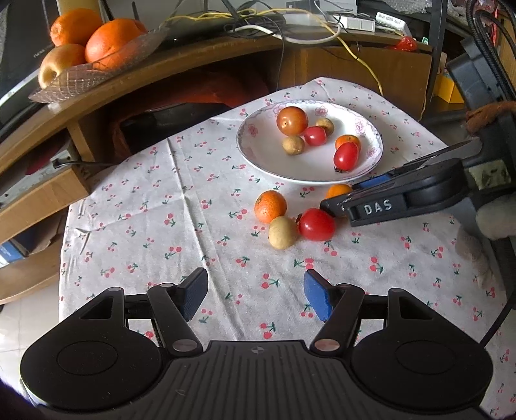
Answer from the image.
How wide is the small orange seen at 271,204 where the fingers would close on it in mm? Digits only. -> 32
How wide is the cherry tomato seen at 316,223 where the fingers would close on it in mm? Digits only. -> 34
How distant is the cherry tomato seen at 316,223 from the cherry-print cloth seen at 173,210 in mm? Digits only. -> 159
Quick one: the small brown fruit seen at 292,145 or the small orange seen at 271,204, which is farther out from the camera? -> small brown fruit
